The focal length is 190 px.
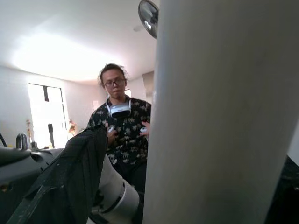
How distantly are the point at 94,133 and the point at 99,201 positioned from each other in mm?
171

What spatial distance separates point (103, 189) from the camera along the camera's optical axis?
22.3 centimetres

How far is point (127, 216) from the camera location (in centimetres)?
24.6

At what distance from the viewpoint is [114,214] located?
233 millimetres

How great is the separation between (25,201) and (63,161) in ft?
0.05

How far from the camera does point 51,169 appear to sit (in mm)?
66

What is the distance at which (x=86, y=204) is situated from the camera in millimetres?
70

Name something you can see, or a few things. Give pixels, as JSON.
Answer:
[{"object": "person", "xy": [122, 136]}]

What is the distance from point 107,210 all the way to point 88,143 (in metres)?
0.19

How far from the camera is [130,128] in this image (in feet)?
4.77

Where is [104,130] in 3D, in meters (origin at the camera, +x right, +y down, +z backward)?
(-0.023, 0.011, -0.098)

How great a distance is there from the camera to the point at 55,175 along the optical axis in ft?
0.21

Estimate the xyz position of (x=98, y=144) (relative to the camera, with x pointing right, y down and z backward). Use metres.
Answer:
(-0.024, 0.016, -0.087)

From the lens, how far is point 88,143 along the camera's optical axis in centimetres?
7.8
